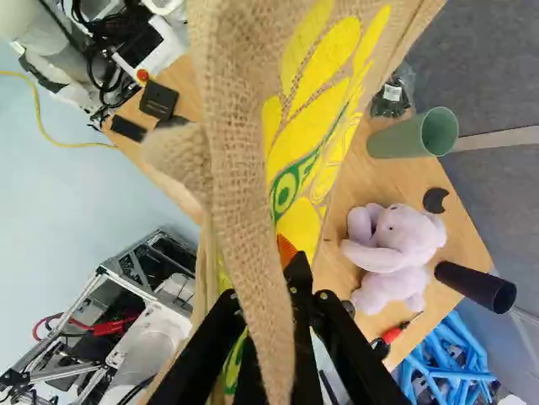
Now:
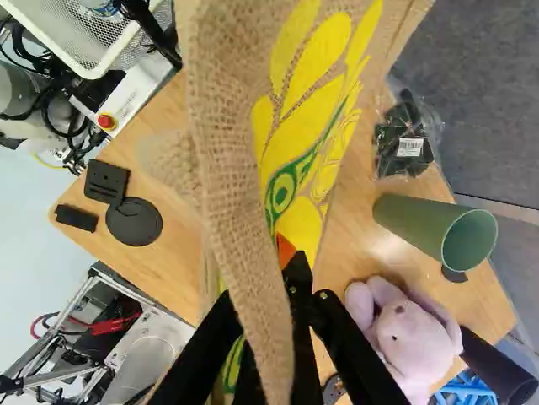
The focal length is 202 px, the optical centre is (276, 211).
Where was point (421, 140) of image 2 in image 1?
[400, 88]
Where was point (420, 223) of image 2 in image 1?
[404, 127]
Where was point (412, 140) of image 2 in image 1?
[393, 88]
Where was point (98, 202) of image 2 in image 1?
[149, 115]
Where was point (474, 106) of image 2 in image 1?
[433, 54]
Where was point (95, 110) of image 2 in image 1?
[135, 66]
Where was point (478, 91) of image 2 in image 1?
[435, 41]
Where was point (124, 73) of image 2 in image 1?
[162, 38]
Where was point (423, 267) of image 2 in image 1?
[406, 196]
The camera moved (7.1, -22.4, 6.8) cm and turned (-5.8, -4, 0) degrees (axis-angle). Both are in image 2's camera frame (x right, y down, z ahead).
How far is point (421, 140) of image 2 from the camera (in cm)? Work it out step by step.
Match in image 1: (400, 88)
Lens distortion: small
Without the rotation = (400, 88) rotated by (5.8, 4, 0) degrees = (431, 51)
Parallax in y = 51 - 140 = -89 px
Pixels from centre = 51 - 211 = -160 px
Depth = (focal length * move down - pixels from centre * move ahead) / parallax = (202 * (-22.4) - (-160) * 6.8) / (-89) = (-4524.8 - (-1088)) / (-89) = -3436.8 / (-89) = 38.6 cm
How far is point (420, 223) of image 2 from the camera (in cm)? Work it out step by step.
Match in image 1: (404, 127)
Lens distortion: small
Without the rotation = (404, 127) rotated by (5.8, 4, 0) degrees = (432, 97)
Parallax in y = 97 - 223 = -126 px
Pixels from centre = 97 - 211 = -114 px
Depth = (focal length * move down - pixels from centre * move ahead) / parallax = (202 * (-22.4) - (-114) * 6.8) / (-126) = (-4524.8 - (-775.2)) / (-126) = -3749.6 / (-126) = 29.8 cm
